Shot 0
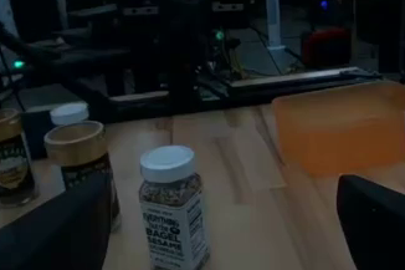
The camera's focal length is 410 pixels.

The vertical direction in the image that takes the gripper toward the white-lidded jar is down.
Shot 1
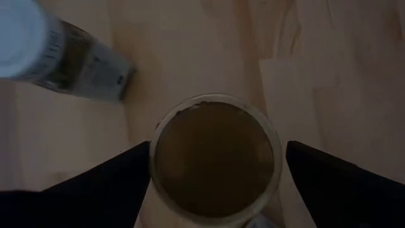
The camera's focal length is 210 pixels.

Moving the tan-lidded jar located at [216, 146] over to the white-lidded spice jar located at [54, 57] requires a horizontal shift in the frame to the left.
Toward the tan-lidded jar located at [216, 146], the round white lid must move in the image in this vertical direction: down.
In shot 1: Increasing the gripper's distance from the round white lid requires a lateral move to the right.
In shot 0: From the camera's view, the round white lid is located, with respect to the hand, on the left.
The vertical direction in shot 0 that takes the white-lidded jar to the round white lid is up.
